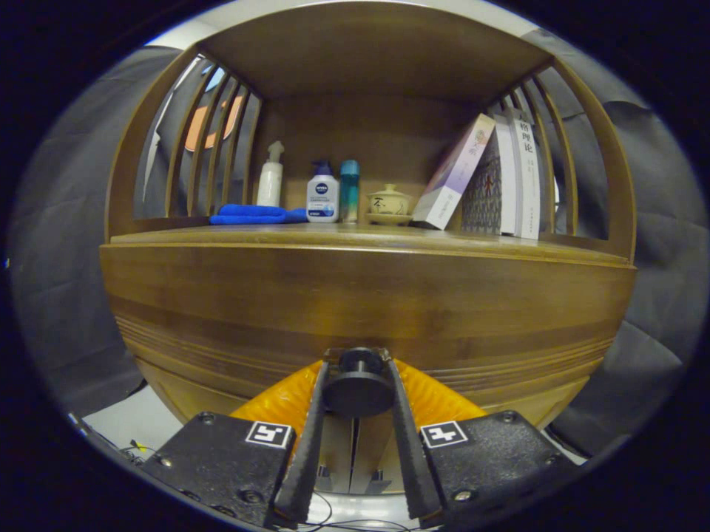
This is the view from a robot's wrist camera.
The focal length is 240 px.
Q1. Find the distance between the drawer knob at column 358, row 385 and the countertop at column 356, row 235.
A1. approx. 8.8 cm

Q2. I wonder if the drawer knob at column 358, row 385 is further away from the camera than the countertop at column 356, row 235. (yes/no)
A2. no

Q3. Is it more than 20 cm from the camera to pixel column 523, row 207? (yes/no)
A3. yes

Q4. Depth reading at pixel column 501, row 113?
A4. approx. 26.1 cm

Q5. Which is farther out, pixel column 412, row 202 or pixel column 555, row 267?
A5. pixel column 412, row 202

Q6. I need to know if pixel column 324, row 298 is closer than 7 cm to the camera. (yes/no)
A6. no

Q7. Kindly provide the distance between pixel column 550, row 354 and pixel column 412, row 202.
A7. approx. 39.8 cm

